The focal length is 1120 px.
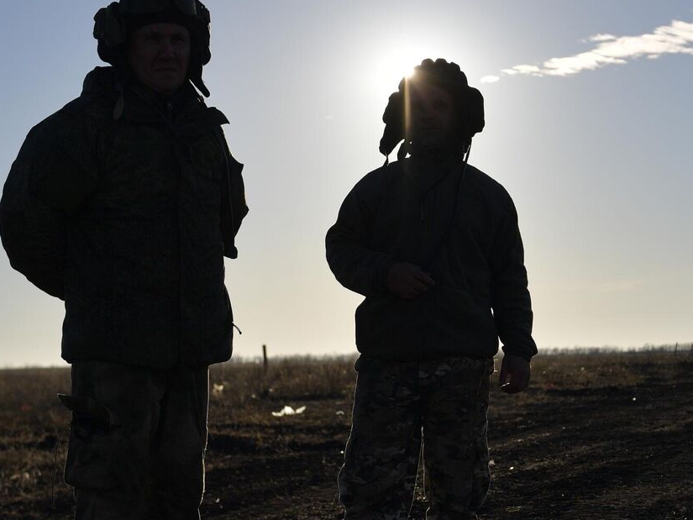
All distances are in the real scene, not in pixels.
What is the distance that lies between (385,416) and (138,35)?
5.43 ft

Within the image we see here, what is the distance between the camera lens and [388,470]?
167 inches

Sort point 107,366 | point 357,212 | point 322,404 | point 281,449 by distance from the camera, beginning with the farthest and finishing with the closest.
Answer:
point 322,404 > point 281,449 > point 357,212 > point 107,366

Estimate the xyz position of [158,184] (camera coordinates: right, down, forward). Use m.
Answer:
(-0.64, -0.26, 3.94)

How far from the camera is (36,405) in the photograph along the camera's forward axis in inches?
914

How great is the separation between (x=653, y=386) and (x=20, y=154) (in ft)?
66.6

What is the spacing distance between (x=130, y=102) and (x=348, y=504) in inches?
65.6

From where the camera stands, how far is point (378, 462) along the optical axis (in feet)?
13.9

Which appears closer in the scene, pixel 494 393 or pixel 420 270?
pixel 420 270

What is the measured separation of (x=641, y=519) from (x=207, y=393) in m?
3.74

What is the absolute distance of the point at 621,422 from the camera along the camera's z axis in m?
13.9

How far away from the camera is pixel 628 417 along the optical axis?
14.9 m

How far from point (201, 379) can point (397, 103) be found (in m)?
1.44

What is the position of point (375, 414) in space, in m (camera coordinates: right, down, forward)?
(0.11, 0.58, 4.26)

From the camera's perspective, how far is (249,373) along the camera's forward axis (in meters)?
32.8

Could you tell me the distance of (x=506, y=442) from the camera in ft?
39.3

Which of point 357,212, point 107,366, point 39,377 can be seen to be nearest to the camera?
point 107,366

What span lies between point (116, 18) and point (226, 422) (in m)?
11.7

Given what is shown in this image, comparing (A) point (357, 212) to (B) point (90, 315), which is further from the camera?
(A) point (357, 212)

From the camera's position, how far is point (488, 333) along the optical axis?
14.2 ft

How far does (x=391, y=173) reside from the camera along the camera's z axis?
4606 millimetres

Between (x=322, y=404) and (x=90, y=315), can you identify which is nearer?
(x=90, y=315)

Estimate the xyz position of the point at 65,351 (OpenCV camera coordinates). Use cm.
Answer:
(-91, 30, 383)
